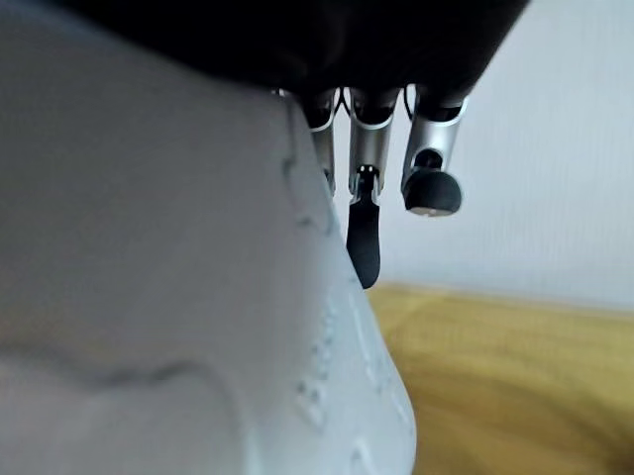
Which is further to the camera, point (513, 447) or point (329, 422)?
point (513, 447)

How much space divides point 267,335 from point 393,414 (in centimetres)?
8.5

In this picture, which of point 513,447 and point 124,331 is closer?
point 124,331

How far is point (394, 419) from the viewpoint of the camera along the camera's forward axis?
121mm

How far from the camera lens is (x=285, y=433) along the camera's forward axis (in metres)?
0.08

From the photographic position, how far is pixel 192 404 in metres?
0.06

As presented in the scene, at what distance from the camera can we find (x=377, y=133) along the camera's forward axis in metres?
0.12

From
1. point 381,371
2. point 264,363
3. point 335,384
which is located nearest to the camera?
point 264,363

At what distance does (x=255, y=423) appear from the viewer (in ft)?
0.24

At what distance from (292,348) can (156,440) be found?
30 millimetres

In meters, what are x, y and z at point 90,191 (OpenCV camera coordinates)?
(-0.028, -0.008, 0.041)

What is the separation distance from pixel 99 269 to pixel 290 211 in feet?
0.11

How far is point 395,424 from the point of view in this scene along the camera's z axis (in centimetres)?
12.0

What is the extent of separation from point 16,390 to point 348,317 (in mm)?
77

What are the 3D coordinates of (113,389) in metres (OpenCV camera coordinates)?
(-0.035, 0.025, 0.057)

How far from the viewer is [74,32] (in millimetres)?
45

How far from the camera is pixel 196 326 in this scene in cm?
4.9

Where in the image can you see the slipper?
(149, 298)
